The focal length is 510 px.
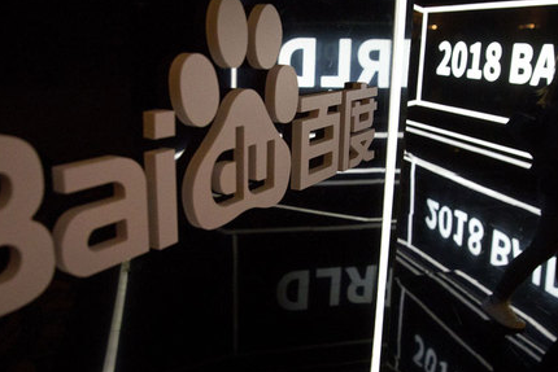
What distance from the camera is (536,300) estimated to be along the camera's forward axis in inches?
130

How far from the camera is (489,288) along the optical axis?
347cm

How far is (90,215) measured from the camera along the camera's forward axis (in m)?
0.97

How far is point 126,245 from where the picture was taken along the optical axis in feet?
3.50

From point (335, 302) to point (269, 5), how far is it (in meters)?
1.72

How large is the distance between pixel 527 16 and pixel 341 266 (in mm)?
3493

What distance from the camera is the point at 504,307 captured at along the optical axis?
303 cm

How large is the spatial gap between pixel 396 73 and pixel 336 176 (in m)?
0.97

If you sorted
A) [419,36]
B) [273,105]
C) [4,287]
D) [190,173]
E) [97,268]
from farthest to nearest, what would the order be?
1. [419,36]
2. [273,105]
3. [190,173]
4. [97,268]
5. [4,287]

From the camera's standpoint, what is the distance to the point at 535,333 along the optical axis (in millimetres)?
2923

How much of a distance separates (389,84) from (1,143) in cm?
127

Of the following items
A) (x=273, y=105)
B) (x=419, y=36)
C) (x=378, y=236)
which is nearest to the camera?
(x=273, y=105)

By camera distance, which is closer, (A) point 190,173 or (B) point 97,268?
(B) point 97,268

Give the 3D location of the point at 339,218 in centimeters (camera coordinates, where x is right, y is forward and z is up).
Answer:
(31, 266, -17)

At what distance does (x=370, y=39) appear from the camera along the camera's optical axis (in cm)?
206

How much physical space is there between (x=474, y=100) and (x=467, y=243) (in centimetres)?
220

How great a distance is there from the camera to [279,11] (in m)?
1.52

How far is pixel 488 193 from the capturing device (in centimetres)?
511

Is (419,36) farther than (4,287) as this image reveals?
Yes

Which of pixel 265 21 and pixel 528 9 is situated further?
pixel 528 9

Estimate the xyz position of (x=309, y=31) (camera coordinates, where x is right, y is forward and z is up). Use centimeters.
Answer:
(10, 176, 53)

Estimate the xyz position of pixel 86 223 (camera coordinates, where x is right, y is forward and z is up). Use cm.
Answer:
(-37, 97, -7)

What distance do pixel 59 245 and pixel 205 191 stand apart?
41 centimetres
